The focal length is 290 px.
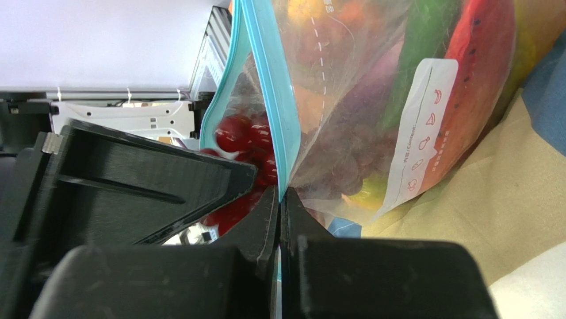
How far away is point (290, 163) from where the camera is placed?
133 mm

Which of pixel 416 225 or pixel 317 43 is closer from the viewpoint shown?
pixel 317 43

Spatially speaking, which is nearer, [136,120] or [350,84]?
[350,84]

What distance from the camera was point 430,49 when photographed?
17.5cm

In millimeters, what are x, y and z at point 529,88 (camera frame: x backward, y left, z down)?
(-192, -170, -47)

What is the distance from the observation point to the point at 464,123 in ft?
0.664

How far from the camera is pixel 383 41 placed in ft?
0.564

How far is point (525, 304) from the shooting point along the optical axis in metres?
0.151

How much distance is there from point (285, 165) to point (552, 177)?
0.140 meters

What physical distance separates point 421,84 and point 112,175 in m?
0.184

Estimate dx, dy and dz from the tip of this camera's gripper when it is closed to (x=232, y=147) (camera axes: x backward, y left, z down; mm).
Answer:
(-20, 27, -24)

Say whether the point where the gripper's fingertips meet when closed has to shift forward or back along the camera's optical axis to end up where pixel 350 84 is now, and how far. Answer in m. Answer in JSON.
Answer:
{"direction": "forward", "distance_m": 0.028}

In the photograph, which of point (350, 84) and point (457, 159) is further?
point (457, 159)

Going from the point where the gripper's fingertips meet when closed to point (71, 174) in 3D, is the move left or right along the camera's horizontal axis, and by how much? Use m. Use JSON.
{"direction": "left", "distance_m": 0.092}

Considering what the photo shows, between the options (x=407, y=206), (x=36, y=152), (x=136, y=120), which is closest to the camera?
(x=36, y=152)

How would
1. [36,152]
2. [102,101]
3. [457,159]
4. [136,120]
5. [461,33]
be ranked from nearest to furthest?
[36,152] → [461,33] → [457,159] → [136,120] → [102,101]

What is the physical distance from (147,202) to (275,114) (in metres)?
0.072

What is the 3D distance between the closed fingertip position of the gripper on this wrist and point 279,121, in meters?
0.041

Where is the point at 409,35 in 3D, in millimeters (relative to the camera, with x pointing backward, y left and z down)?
(-172, -79, -75)

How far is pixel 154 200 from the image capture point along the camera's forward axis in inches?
5.25

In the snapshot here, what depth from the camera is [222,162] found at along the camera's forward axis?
0.141 m

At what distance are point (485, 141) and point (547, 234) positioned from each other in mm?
84

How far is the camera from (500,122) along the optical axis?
0.680 feet

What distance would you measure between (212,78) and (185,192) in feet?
2.188

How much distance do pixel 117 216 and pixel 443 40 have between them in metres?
0.207

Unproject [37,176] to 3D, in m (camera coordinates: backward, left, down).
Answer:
(-0.122, 0.104, 0.008)

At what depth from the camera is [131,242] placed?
13.1 cm
